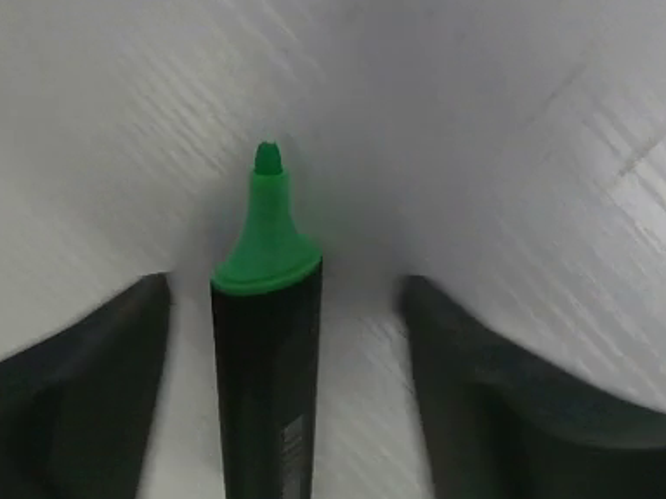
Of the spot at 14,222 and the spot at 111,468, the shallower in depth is the spot at 111,468.
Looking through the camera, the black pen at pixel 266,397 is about 0.139 m away.
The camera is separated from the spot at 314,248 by 0.142 m.
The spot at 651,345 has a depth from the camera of 0.145 m.
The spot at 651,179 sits 0.132 m from the camera.
